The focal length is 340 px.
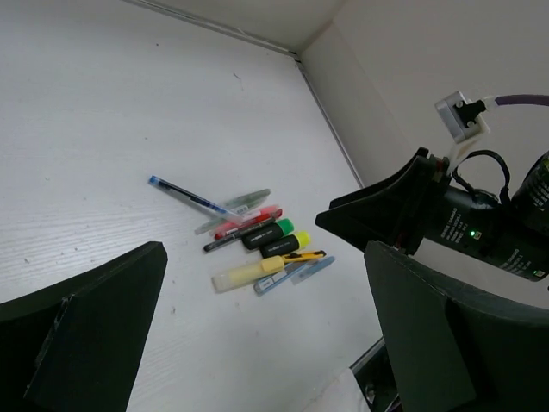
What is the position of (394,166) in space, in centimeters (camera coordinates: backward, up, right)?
(-83.9, 9.8, 29.9)

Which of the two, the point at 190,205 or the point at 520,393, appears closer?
the point at 520,393

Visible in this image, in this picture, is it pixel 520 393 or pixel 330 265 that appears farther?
pixel 330 265

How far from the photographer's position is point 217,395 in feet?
1.238

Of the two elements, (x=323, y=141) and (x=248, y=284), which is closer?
(x=248, y=284)

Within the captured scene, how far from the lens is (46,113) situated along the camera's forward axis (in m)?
0.395

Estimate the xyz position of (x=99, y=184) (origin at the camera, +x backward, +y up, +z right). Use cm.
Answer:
(-39.8, 2.5, -20.7)

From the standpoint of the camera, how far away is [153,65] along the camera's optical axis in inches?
21.44

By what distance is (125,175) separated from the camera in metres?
0.425

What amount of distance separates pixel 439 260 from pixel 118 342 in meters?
0.820

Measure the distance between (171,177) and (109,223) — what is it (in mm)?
112

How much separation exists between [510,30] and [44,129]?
807 mm

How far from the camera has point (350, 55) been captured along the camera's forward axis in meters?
0.882

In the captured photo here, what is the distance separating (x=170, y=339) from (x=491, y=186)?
0.689 metres

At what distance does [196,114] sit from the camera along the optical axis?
22.02 inches

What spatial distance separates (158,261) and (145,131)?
381 millimetres

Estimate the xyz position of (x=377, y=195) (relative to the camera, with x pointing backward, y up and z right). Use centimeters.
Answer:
(-30.4, 1.0, 9.3)

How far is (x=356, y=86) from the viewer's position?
881mm

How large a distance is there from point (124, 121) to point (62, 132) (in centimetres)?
8.3

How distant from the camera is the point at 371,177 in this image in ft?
2.902

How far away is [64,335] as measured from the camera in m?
0.080

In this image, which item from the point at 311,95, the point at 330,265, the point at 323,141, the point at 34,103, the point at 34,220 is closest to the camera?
the point at 34,220

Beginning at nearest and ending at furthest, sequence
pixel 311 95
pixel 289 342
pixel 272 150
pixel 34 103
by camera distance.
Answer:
pixel 34 103, pixel 289 342, pixel 272 150, pixel 311 95
